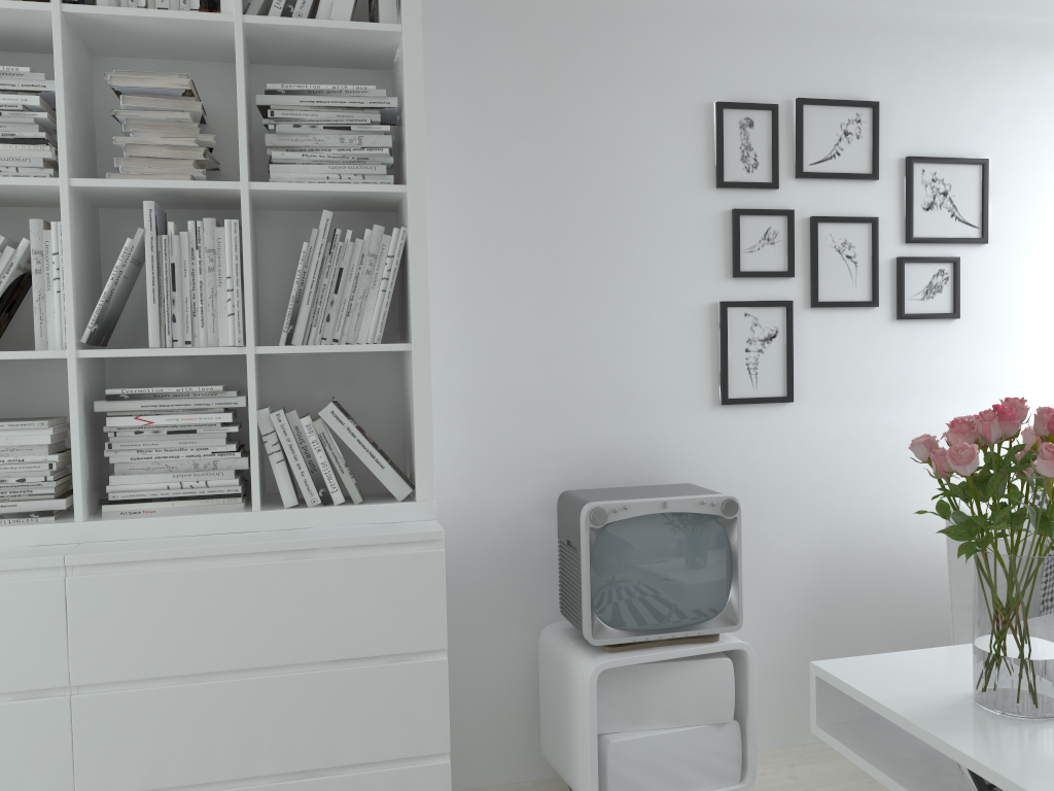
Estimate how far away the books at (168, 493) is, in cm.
223.9
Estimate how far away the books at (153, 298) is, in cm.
214.2
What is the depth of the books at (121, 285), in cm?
211.5
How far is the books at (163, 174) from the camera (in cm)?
220.1
